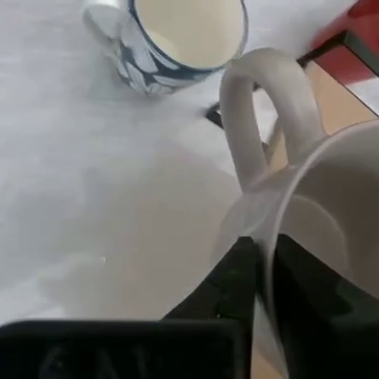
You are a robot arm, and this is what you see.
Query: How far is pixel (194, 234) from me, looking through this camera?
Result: It's 32.8 centimetres away.
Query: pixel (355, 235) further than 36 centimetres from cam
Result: No.
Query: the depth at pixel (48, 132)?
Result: I'd estimate 28.8 centimetres.
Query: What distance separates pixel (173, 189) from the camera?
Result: 32.3 centimetres from the camera.
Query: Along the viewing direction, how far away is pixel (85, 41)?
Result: 30.3 centimetres from the camera.
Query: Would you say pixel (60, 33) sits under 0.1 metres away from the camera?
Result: No.
